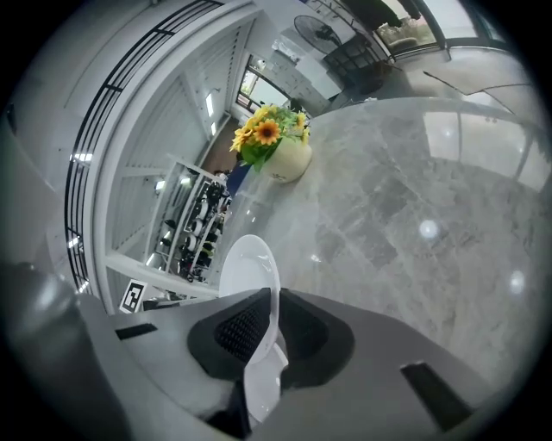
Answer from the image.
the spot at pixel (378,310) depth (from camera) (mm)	82
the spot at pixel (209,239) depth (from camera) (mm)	2481
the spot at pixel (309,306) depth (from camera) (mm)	76
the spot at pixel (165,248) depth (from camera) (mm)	2126
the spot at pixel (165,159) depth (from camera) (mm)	2593
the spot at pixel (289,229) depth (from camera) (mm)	233
